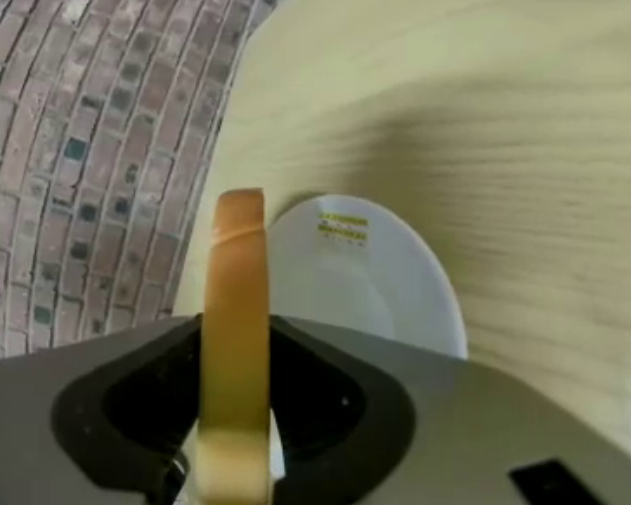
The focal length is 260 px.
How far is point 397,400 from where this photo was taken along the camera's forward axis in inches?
2.44

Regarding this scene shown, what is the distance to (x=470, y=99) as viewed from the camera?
3.89 inches

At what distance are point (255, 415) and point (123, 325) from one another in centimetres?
61.7

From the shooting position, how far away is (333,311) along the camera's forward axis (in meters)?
0.140

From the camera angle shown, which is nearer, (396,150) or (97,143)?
(396,150)

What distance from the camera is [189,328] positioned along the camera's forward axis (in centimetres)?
8.6

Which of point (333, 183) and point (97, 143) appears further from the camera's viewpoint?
point (97, 143)

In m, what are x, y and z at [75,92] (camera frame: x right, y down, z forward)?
(-0.454, -0.300, 0.303)

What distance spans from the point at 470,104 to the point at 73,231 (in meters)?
0.625

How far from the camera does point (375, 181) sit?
136mm

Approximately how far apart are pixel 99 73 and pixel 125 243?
1.229 ft

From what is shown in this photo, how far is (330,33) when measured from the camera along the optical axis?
0.173 m

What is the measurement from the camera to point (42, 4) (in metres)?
0.181

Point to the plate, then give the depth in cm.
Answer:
(378, 259), 12.2 cm

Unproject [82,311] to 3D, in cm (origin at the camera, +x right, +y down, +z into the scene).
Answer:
(-50.1, 16.3, 44.4)

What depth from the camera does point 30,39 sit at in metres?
0.198

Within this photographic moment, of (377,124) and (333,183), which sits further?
(333,183)

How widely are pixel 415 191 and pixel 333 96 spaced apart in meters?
0.097
